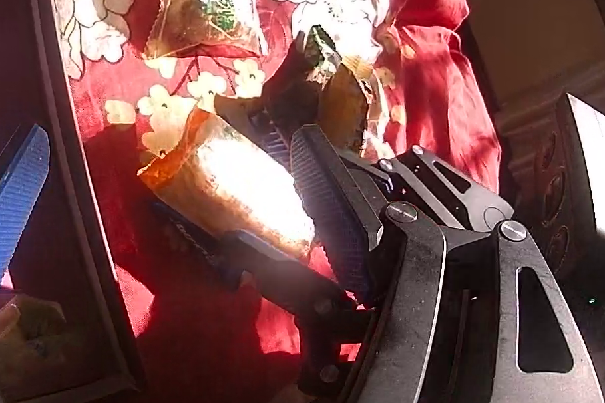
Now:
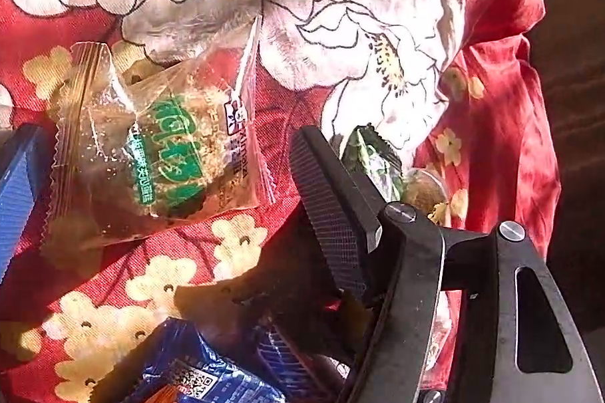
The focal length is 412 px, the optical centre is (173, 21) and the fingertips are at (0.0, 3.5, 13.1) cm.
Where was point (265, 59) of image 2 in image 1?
out of view
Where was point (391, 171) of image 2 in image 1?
[337, 55]
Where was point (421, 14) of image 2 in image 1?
out of view
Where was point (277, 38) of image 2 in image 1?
out of view
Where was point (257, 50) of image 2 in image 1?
out of view
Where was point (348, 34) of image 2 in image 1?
out of view
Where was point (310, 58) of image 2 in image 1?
out of view
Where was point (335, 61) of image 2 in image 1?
out of view
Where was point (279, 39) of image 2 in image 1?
out of view
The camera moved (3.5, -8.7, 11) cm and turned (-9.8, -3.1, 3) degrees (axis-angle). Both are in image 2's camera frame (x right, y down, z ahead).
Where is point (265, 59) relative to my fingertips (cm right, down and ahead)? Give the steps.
Match in image 1: out of view, so can't triangulate
Depth ≈ 14.1 cm
Right of the camera = (x - centre x) × depth / focal length = (265 - 173) × 14.1 / 412 = 3.1 cm
Down from the camera = (y - centre y) × depth / focal length = (59 - 21) × 14.1 / 412 = 1.3 cm
From the fingertips = (right, down, depth) - fingertips = (3.1, 1.3, 14.1) - (0.0, 3.5, 13.1) = (3.1, -2.2, 1.0) cm
Would the fingertips close on that exact spot? no
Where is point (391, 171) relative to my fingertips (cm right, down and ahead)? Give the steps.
Match in image 1: (337, 55)
Lens distortion: too large to triangulate
Depth ≈ 14.1 cm
Right of the camera ≈ 8.8 cm
Down from the camera ≈ 6.0 cm
From the fingertips = (right, down, depth) - fingertips = (8.8, 6.0, 14.1) - (0.0, 3.5, 13.1) = (8.8, 2.5, 1.0) cm
Would the fingertips close on that exact spot? no
